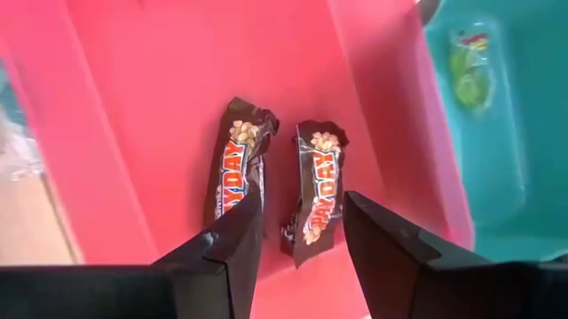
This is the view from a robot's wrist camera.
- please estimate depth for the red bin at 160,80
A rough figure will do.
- Close to 18 centimeters.
